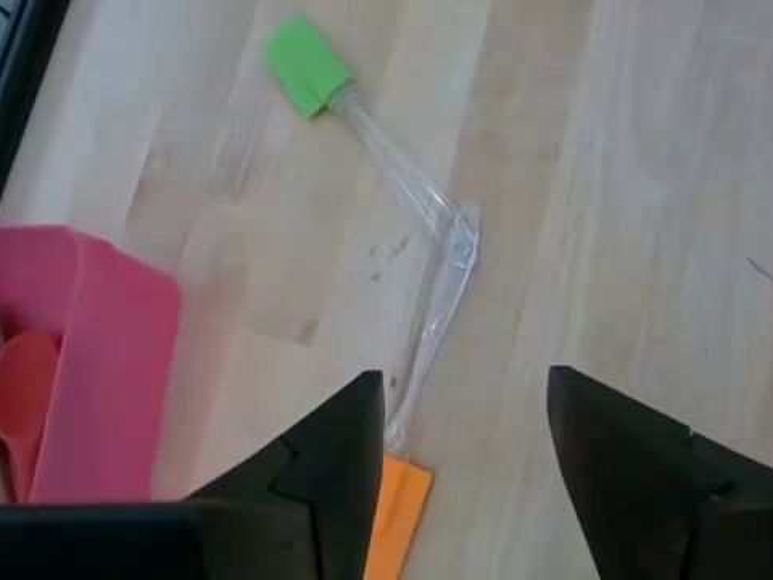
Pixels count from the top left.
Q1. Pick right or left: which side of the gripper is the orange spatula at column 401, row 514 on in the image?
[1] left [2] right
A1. 1

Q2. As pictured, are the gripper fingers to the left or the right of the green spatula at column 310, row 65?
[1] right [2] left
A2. 1

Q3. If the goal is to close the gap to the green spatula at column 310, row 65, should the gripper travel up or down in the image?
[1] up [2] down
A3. 1

